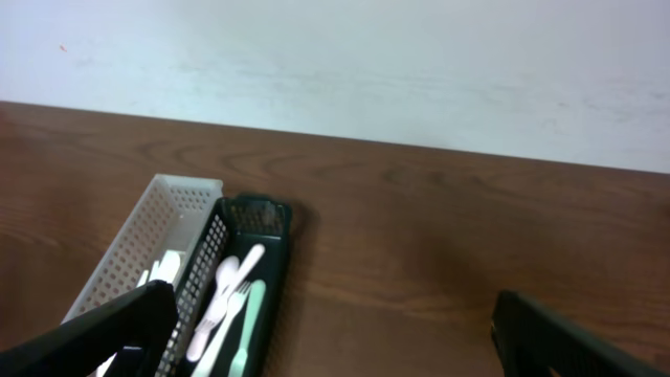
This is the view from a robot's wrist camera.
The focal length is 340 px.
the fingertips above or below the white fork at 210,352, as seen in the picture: above
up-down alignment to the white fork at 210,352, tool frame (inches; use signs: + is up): -12.9
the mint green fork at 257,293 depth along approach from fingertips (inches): 12.8
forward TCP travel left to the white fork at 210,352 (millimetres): 255
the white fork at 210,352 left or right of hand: left
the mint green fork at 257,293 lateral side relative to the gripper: left
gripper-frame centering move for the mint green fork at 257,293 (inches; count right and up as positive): [-4.5, -11.3]
